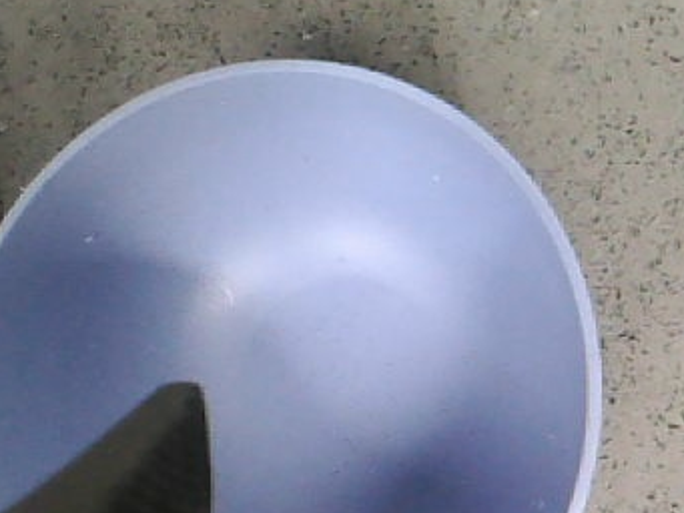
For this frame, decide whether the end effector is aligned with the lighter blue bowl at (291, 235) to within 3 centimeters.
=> No
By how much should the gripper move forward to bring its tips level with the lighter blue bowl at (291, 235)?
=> Looking down the gripper's axis, the fingertips are behind the lighter blue bowl at (291, 235) by 0.165 meters.
